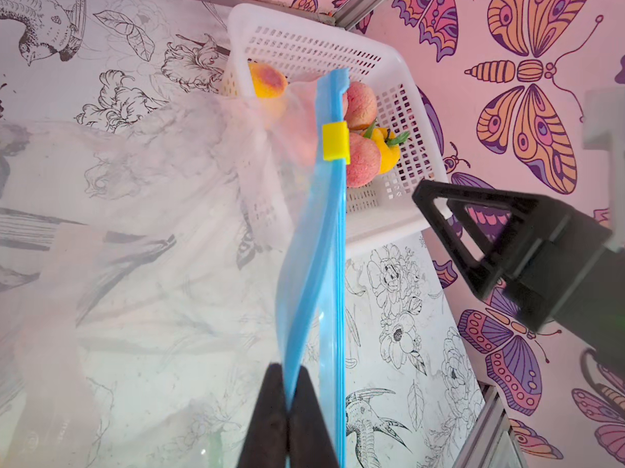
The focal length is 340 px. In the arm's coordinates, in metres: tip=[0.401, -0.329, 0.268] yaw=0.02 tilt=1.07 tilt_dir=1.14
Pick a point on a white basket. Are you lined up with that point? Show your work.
White basket: pixel (306, 48)
Spot straight below the gripper: (91, 371)
Error right in the picture: about 0.144 m
Error up in the picture: about 0.331 m
Picture right, in the arm's axes = (cos(yaw), sin(yaw)) = (cos(0.02), sin(0.02)) = (1.000, 0.020)
Picture up, in the arm's axes = (-sin(yaw), cos(yaw)) = (-0.020, 1.000)
Move = error right * picture right + error up * picture up = 0.144 * (1.000, 0.020) + 0.331 * (-0.020, 1.000) = (0.137, 0.334) m
New position = tip + move = (0.401, -0.329) + (0.137, 0.334) = (0.538, 0.005) m
Distance to move = sqrt(0.137^2 + 0.334^2) = 0.361 m
Lined up (within 0.02 m)? 0.361 >= 0.02, so no
